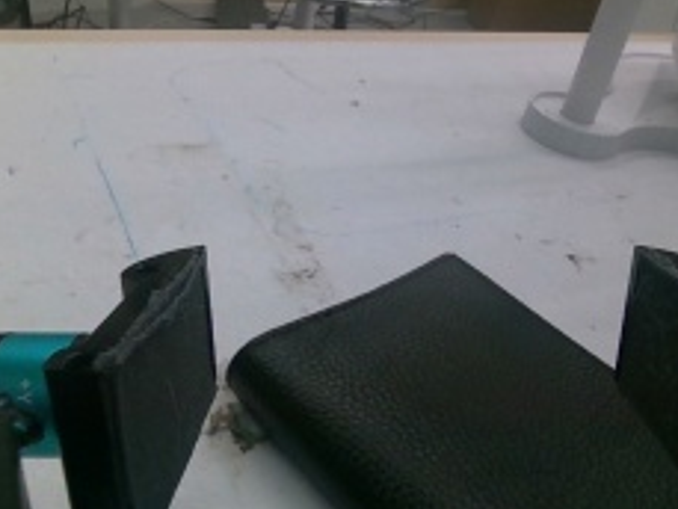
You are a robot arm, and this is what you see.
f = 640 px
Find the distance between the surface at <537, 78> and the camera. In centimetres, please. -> 45.0cm
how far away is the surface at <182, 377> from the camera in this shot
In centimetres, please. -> 8.8cm
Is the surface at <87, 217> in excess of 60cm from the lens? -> no
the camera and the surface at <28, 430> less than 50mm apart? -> no
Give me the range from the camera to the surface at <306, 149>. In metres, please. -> 0.314m
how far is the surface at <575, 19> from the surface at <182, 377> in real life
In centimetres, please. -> 288.5cm
